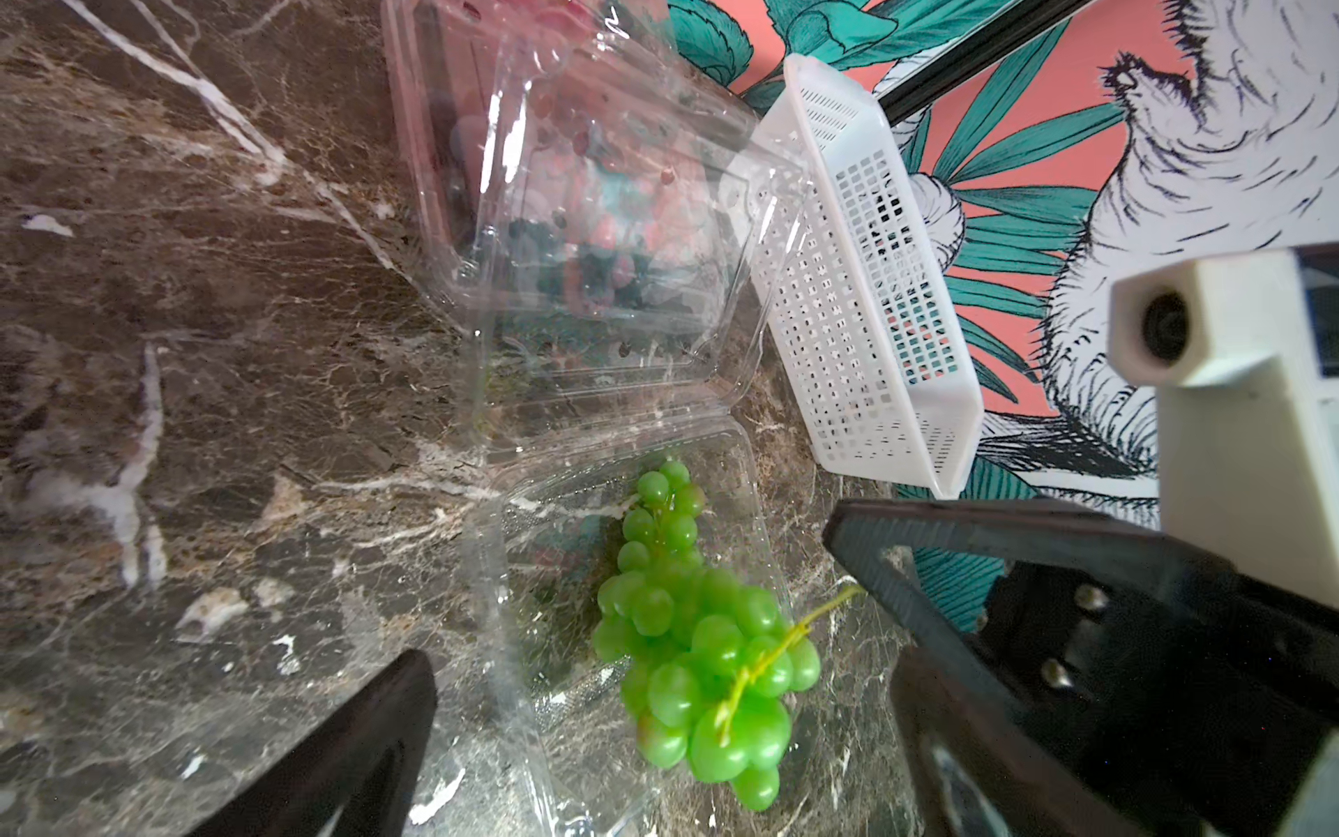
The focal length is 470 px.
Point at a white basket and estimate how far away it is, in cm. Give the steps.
Position in the image: (862, 321)
Endpoints: (783, 94), (920, 485)
Span in pixels = √((920 − 783)² + (485 − 94)²) = 414 px
True span ≈ 29.5 cm
Distance = focal length × true span / span in pixels = 470 × 29.5 / 414 = 33.5 cm
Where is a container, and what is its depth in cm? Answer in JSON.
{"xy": [611, 207], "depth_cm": 20.4}
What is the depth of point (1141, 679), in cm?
10.8
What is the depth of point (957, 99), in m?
0.584
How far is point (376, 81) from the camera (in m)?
0.227
